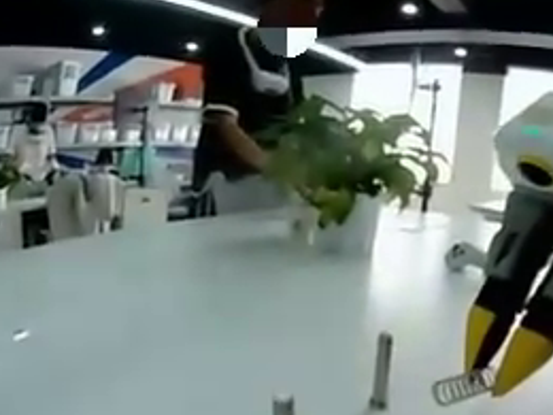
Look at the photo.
Question: Pixel (252, 60) is how far from the camera?
Answer: 1.45 m

Question: what depth is pixel (337, 75) at
Answer: 5.77 m

Question: Which one is more in the foreground, pixel (360, 71) or pixel (451, 18)?
Answer: Pixel (451, 18)

Question: Tell me the depth offset from pixel (245, 305) to pixel (352, 245).
Answer: 0.34 m

